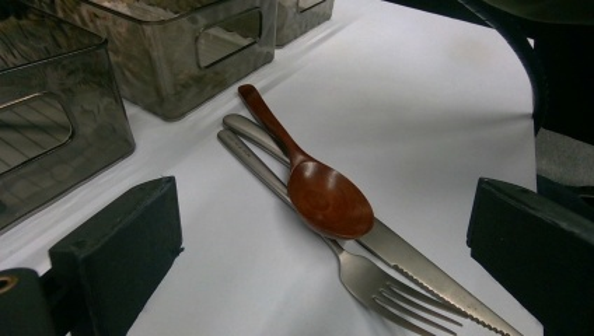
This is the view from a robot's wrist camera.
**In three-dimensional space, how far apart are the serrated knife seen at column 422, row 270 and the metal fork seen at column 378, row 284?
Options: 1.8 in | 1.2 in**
1.2 in

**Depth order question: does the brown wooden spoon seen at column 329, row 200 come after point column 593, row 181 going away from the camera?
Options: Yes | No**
No

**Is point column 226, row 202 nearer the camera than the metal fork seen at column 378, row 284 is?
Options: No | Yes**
No

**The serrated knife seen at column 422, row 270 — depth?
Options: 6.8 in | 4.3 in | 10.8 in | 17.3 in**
6.8 in

